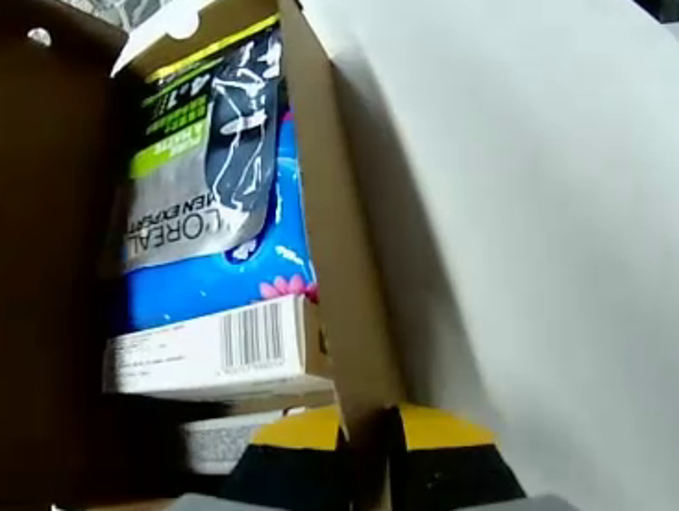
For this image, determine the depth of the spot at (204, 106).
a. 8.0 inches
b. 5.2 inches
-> a.
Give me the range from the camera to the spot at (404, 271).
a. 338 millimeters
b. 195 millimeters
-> b.
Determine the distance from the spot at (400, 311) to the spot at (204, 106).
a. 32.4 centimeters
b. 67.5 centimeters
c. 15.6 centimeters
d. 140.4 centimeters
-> c.
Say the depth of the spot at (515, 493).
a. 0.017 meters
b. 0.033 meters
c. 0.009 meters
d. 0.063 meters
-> d.
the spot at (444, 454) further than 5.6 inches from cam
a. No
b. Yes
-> a.
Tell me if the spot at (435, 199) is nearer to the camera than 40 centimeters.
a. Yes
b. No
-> a.
